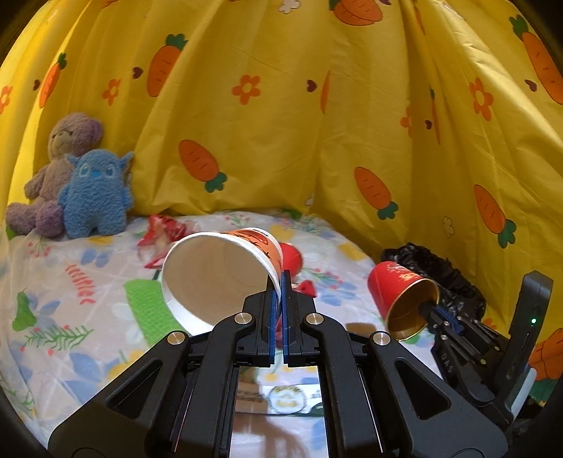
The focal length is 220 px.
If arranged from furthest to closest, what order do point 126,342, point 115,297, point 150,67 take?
point 150,67 > point 115,297 > point 126,342

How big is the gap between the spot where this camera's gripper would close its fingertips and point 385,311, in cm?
12.6

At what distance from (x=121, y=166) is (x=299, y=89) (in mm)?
455

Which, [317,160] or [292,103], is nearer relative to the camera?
[292,103]

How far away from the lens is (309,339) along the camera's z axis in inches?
2.79

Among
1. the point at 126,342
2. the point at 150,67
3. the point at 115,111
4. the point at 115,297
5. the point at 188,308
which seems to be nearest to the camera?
the point at 188,308

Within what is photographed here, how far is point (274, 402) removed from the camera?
0.156m

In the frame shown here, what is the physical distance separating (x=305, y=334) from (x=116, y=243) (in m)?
0.428

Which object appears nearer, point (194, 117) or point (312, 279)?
point (312, 279)

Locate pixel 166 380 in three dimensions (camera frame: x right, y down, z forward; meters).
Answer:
(-0.033, 0.046, 0.044)

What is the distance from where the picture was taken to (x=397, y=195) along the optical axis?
528 mm

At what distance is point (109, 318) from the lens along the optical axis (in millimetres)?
196

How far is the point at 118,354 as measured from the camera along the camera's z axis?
0.513ft

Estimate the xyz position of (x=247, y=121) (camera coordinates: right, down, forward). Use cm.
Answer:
(-7.8, -25.3, 48.3)

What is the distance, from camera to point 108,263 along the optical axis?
29.4 cm

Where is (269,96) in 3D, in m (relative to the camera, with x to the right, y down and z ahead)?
(-0.023, -0.305, 0.446)

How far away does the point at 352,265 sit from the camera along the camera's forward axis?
46.9 cm

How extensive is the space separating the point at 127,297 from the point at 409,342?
16.64 inches

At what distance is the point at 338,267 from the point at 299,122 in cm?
34.6

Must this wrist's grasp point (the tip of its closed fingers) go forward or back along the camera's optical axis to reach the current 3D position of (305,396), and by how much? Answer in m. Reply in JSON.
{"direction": "forward", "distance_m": 0.035}

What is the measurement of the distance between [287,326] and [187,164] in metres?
0.529

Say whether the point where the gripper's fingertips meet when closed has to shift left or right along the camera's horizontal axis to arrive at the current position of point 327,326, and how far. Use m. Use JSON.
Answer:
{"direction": "right", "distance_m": 0.018}

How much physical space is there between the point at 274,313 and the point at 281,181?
48.2cm

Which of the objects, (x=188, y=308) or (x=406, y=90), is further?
(x=406, y=90)

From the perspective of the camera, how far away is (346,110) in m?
0.510

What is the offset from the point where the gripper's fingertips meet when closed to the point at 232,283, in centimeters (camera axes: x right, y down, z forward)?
(-3.4, 0.8, 2.1)

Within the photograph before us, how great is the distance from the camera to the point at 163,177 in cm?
44.9
